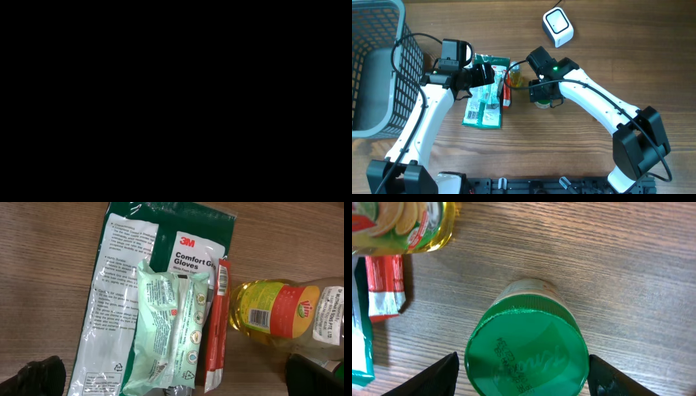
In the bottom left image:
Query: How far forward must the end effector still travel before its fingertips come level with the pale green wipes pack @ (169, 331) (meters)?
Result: About 0.086 meters.
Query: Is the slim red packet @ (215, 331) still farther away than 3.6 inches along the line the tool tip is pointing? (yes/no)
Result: Yes.
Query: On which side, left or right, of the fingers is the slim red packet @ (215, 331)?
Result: Right, I think.
